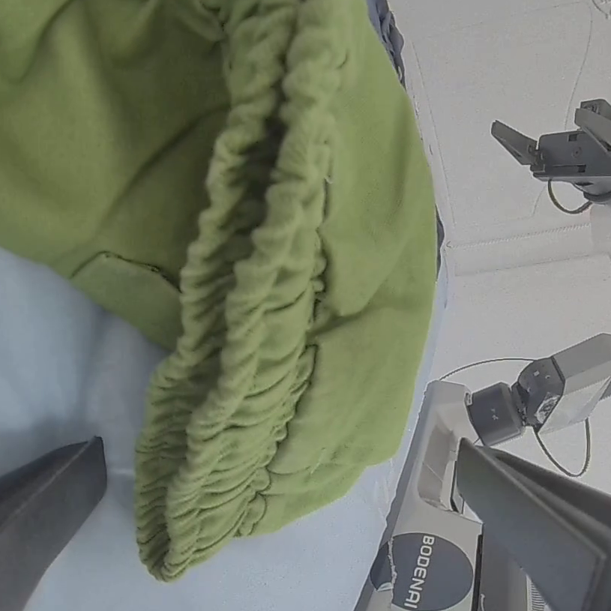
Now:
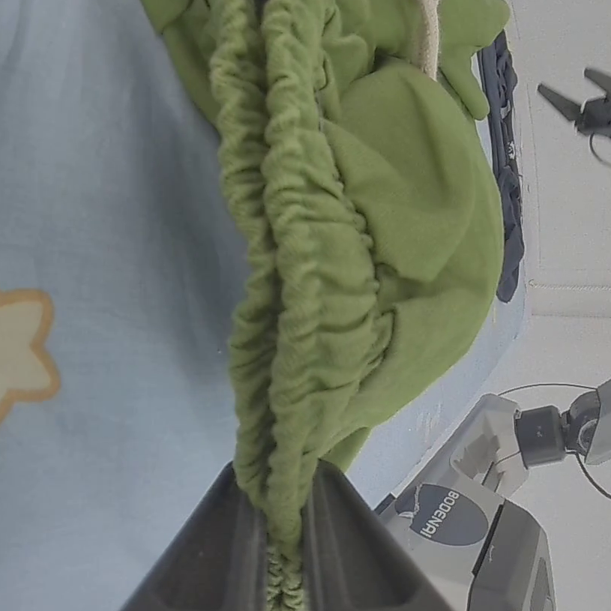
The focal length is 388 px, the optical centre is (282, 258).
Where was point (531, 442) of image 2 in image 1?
[488, 426]
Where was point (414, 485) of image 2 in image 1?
[386, 543]
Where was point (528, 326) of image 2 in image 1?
[454, 290]
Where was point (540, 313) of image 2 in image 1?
[462, 273]
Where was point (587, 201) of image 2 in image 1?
[492, 153]
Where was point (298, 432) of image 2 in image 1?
moved
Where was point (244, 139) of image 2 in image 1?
moved
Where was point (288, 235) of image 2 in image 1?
moved
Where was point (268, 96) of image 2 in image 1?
moved
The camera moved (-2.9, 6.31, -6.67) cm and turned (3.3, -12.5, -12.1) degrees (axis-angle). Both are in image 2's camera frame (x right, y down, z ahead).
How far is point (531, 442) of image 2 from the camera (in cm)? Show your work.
Same point in image 1: (488, 426)
Lens distortion: too large to triangulate
Estimated depth ≈ 45.4 cm
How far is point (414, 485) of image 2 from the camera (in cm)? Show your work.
Same point in image 1: (386, 543)
Lens distortion: too large to triangulate
Estimated depth ≈ 29.8 cm
